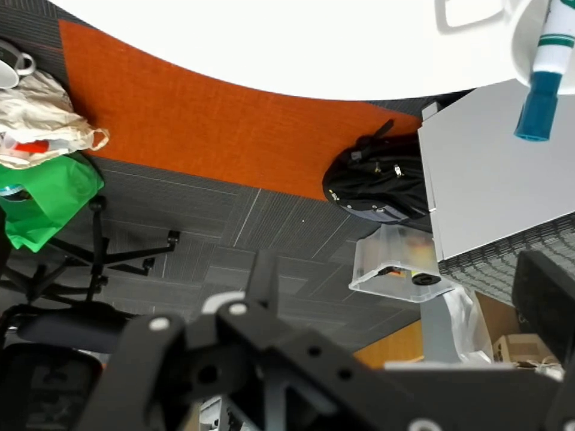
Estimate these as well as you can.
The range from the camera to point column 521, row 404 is 8.2 centimetres.
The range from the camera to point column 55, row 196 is 164.5 centimetres.
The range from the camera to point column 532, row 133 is 22.3 centimetres.
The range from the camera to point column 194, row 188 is 191.6 centimetres.
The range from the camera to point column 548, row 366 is 174.4 centimetres.
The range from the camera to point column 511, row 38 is 20.5 centimetres.
